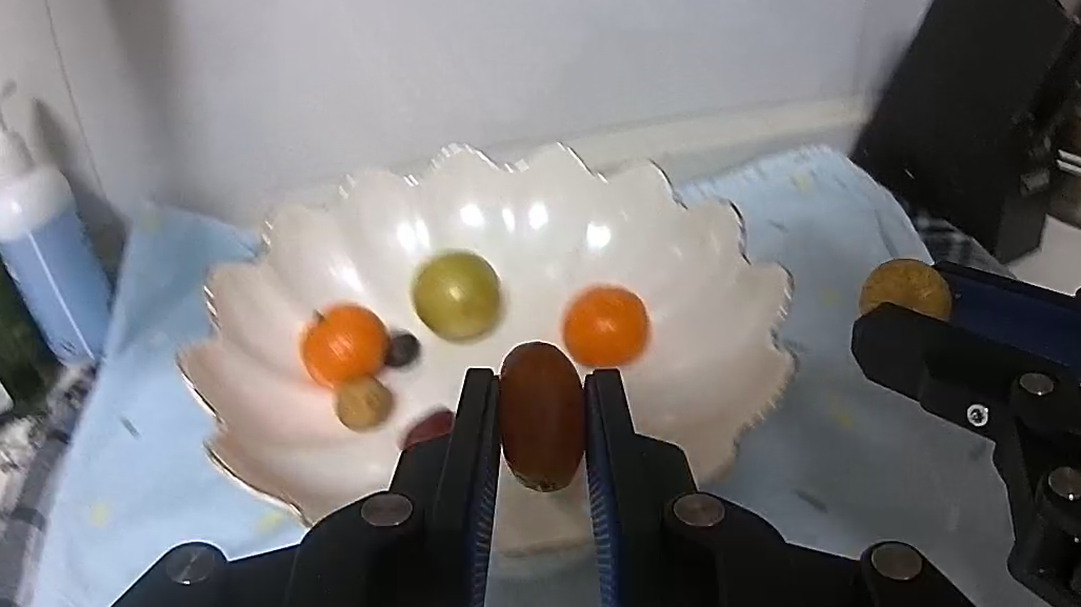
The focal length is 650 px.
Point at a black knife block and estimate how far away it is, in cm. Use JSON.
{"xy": [955, 141], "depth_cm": 39.6}
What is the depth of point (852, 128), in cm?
51.5
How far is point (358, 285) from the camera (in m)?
0.38
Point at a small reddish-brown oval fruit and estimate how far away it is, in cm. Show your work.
Location: (539, 407)
Endpoints: (536, 342), (545, 491)
Apparent size = √((545 - 536)² + (491 - 342)²) = 149 px
Physical size ≈ 2.9 cm
Distance = focal length × physical size / apparent size = 650 × 2.9 / 149 = 12.7 cm
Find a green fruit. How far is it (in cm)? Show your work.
Location: (457, 294)
Endpoints: (457, 251), (457, 341)
Apparent size = 341 - 251 = 90 px
Physical size ≈ 4.8 cm
Distance = focal length × physical size / apparent size = 650 × 4.8 / 90 = 34.7 cm
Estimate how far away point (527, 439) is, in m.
0.12
